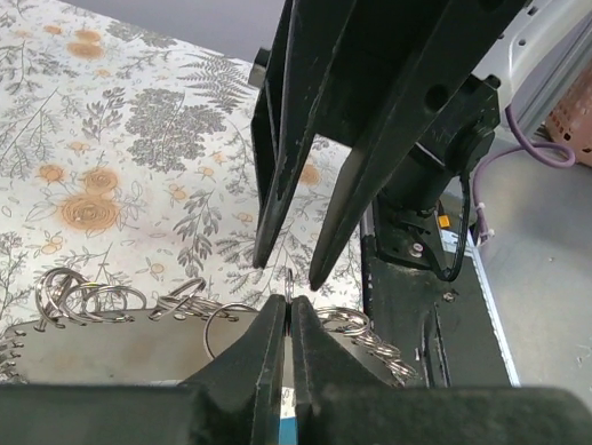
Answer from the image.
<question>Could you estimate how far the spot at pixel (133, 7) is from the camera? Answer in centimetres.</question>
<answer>The camera sees the spot at pixel (133, 7) at a depth of 65.6cm.</answer>
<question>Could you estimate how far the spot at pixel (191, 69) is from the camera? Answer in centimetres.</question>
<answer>The camera sees the spot at pixel (191, 69) at a depth of 58.0cm.</answer>
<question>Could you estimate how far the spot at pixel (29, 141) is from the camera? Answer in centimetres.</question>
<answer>The camera sees the spot at pixel (29, 141) at a depth of 39.3cm.</answer>
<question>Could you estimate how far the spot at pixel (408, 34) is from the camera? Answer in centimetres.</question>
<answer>The camera sees the spot at pixel (408, 34) at a depth of 15.2cm.</answer>
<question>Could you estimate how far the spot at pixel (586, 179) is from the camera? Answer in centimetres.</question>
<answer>The camera sees the spot at pixel (586, 179) at a depth of 68.7cm.</answer>
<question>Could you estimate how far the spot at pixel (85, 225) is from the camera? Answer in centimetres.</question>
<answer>The camera sees the spot at pixel (85, 225) at a depth of 34.3cm.</answer>
